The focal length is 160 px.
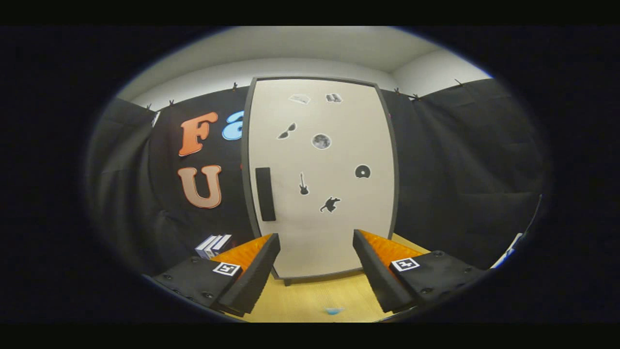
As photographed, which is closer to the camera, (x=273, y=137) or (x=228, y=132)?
(x=273, y=137)

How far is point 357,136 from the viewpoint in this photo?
382 mm

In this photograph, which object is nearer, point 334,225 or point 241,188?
point 334,225

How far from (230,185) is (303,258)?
74.0 centimetres

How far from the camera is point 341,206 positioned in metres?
0.38

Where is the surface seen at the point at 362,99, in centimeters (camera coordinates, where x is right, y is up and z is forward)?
(13.8, 26.9, 38.8)

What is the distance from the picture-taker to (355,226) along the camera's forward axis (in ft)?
1.30

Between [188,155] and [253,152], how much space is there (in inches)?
35.73

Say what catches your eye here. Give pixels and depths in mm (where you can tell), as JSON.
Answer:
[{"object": "tall white cabinet", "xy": [321, 179], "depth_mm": 368}, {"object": "black bar handle", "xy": [265, 193], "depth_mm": 329}, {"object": "light wooden tabletop", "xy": [314, 300]}]

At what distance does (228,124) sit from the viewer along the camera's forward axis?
2.906ft

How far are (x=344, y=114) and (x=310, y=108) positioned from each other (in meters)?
0.09

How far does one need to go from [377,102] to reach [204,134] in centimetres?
106.5

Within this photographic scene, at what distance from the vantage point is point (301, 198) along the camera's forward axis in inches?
14.24

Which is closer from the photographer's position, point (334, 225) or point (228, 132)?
point (334, 225)

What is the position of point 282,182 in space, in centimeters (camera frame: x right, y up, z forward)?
(-7.2, -0.4, 35.1)

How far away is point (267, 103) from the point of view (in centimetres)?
34.1

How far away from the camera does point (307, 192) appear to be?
0.36 meters

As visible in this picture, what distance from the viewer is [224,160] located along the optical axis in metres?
0.89
